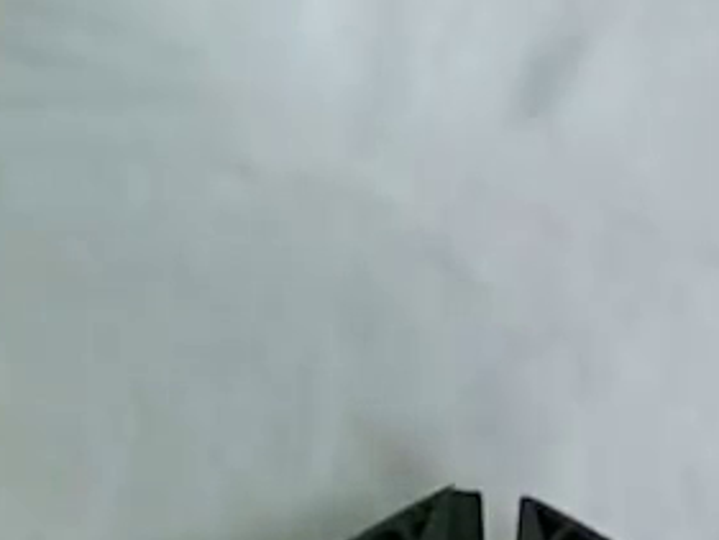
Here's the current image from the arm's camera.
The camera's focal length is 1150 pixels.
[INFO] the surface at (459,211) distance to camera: 14 cm
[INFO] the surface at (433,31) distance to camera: 14 cm
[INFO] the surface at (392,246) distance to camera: 14 cm
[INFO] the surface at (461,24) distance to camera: 14 cm
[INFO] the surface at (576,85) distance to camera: 14 cm
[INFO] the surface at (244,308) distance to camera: 14 cm
